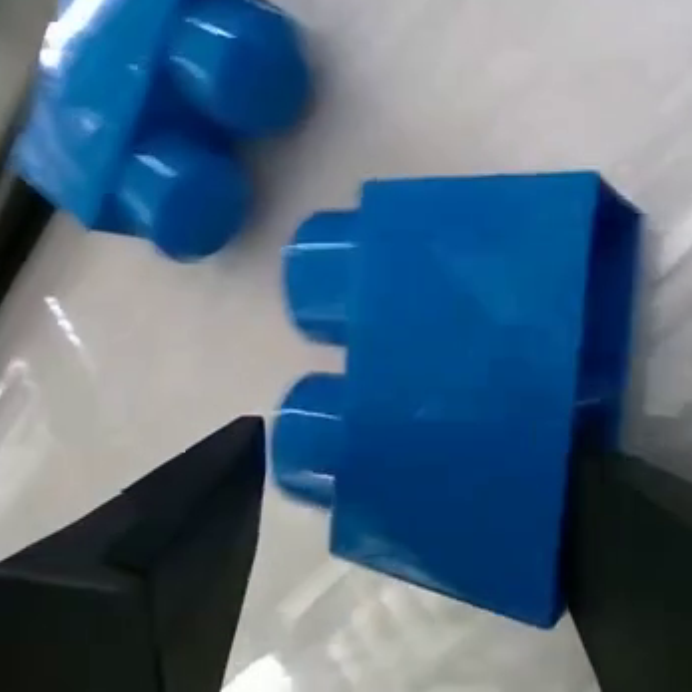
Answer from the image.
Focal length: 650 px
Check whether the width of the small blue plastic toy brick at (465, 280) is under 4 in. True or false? True
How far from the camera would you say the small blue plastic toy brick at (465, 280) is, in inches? 4 in or so.
